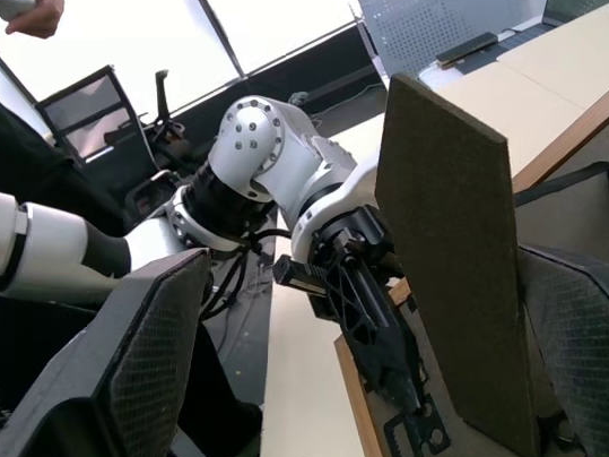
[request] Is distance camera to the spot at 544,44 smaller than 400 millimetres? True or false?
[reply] False
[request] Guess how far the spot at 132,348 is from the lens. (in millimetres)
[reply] 65
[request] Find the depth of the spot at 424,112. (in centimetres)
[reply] 10.2
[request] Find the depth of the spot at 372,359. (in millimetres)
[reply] 191
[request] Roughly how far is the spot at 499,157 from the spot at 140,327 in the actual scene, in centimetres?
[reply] 7.4
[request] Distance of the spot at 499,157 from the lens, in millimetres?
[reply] 89
